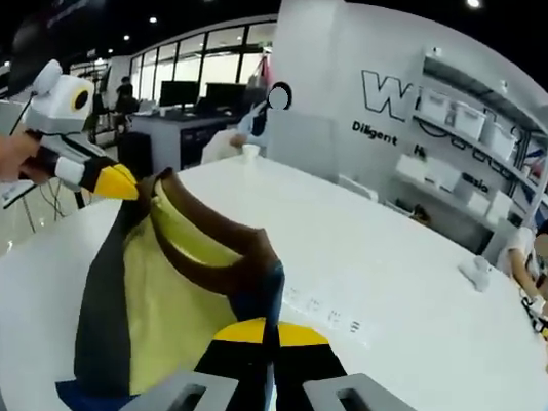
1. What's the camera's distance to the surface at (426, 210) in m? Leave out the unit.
1.95
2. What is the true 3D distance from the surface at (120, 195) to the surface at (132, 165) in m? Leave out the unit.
2.61
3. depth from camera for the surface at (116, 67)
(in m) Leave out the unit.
3.94
